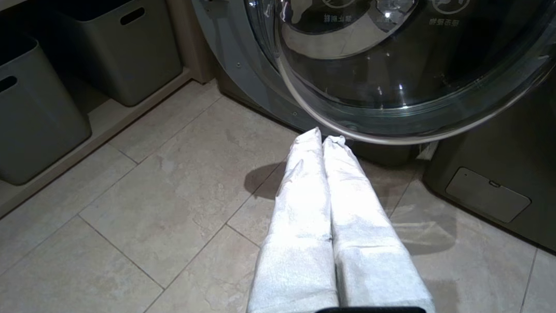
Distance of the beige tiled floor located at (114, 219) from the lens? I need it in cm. 89.8 cm.
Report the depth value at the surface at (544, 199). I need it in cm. 68.9 cm.
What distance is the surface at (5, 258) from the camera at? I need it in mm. 845 mm.
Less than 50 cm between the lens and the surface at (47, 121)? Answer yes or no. No.
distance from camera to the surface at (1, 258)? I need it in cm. 84.6 cm.
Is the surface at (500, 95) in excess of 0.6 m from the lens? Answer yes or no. No.
